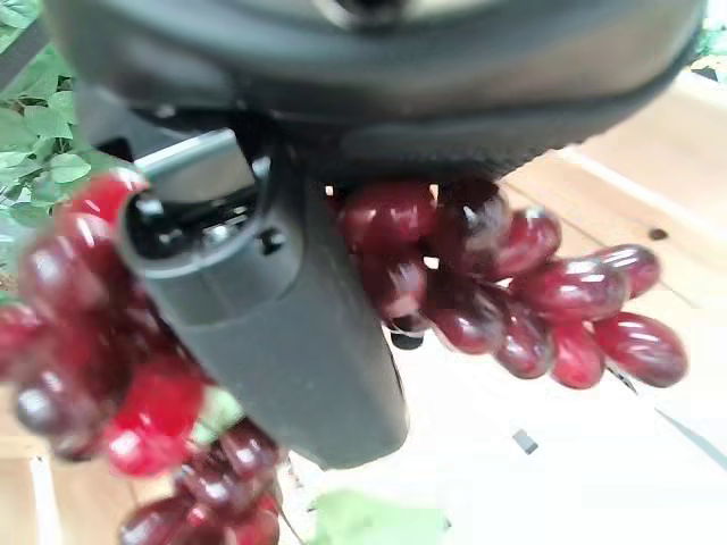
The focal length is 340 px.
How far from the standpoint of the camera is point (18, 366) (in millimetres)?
64

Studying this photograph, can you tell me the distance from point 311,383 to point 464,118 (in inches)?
2.12

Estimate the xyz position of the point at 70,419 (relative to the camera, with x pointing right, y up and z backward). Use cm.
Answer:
(-5.5, -2.6, -6.5)

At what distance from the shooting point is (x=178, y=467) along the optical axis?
3.37 inches

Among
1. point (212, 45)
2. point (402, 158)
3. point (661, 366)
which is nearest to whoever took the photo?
point (212, 45)

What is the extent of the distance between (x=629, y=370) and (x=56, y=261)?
0.464ft

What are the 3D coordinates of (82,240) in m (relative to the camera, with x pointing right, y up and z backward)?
(-0.057, 0.009, -0.069)

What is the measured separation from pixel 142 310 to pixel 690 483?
27.5cm

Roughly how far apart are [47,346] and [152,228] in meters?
0.038

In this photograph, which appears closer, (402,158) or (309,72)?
(309,72)

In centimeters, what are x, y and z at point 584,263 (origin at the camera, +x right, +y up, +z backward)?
(6.0, 0.5, -9.3)

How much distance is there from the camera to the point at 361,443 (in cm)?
8.6

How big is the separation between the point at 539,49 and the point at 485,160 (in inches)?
1.08

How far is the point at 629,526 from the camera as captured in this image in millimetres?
191

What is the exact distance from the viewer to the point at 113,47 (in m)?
0.040

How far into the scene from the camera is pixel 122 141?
0.050 m

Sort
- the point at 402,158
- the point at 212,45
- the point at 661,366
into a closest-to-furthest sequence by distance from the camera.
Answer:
the point at 212,45, the point at 402,158, the point at 661,366

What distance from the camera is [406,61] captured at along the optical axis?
0.135 feet

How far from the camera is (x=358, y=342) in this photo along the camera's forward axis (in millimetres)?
70

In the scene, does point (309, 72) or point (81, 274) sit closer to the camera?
point (309, 72)

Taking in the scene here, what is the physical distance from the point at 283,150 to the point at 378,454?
0.259ft

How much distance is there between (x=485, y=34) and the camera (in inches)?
1.55

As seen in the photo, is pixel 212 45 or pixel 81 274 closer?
pixel 212 45
